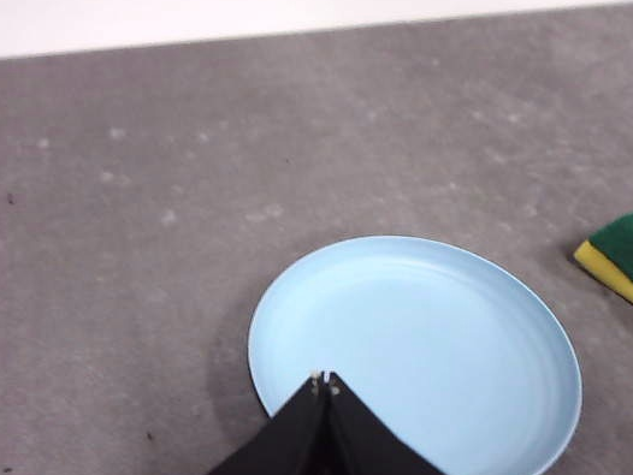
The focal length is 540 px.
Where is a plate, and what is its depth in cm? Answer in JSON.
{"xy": [450, 349], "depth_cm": 37.0}
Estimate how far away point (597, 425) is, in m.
0.344
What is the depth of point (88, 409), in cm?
32.6
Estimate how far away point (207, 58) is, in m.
0.671
